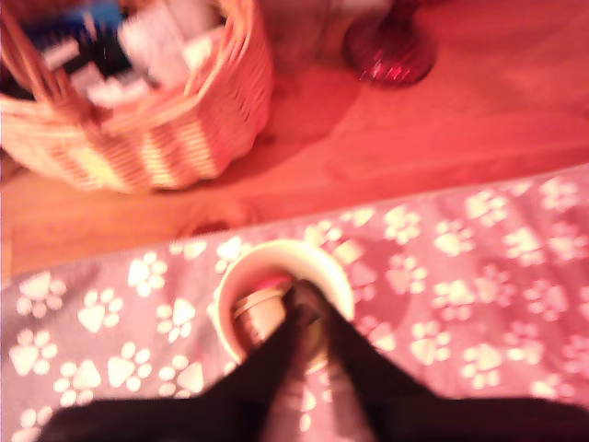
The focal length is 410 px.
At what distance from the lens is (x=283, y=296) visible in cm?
30.3

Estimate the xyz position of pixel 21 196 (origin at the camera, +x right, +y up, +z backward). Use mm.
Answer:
(-237, 24, -358)

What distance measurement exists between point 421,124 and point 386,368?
354mm

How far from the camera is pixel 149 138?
260mm

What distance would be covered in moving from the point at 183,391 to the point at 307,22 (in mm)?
371

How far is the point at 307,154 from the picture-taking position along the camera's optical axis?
0.386 meters

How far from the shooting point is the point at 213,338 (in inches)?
12.71

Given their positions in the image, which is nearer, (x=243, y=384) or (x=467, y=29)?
(x=243, y=384)

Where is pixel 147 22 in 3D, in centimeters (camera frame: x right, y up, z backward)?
(-12.2, 16.5, -34.1)

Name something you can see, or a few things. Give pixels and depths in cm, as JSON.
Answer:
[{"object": "coffee capsule", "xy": [260, 311], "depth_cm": 29.5}]

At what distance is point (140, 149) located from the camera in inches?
10.50

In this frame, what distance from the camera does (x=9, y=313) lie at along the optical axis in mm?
307

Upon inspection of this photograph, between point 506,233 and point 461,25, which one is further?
point 461,25

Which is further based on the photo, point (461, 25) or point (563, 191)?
point (461, 25)

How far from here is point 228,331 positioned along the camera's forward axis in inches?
11.11

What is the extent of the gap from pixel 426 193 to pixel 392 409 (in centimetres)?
34.2

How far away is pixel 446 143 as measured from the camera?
0.396 meters

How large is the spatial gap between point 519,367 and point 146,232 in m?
0.319
